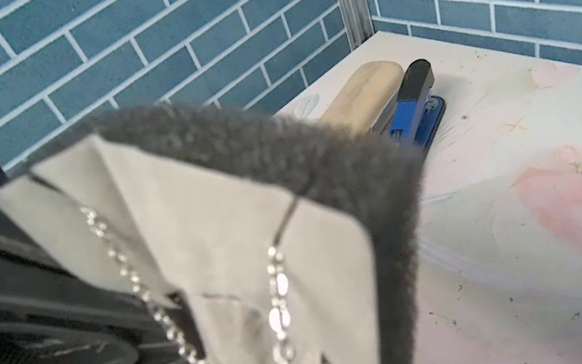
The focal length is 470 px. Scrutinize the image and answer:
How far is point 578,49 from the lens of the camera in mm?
565

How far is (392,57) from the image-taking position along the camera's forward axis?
0.73 metres

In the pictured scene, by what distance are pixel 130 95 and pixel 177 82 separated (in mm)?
68

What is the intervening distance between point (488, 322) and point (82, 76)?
1.767ft

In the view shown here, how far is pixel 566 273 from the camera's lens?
36.8 cm

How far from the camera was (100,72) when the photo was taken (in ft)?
2.09

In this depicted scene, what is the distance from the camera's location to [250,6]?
72.7 cm

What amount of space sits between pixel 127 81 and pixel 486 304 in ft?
1.69

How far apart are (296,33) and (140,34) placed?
0.799ft

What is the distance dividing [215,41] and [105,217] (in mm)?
668

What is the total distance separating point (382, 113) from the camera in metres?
0.56

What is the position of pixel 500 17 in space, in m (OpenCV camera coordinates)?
(0.269, -0.190, 0.628)

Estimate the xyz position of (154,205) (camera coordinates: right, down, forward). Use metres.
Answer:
(-0.018, 0.003, 0.064)

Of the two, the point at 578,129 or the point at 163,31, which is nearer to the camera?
the point at 578,129

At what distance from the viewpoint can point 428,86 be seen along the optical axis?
1.793 ft

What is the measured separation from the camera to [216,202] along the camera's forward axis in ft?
0.19

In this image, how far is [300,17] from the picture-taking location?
0.78 m

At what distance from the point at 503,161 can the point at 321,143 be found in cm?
48.1

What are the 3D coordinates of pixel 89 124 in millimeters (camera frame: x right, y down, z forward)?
(-29, -7, 71)
